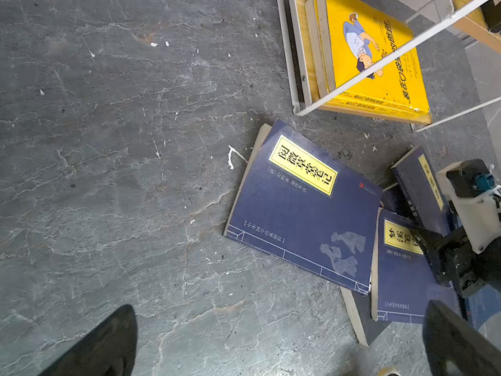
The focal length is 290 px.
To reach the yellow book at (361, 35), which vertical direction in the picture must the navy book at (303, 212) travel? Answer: up
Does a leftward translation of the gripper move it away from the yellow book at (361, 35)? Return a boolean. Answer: true
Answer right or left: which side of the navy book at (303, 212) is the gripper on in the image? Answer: left
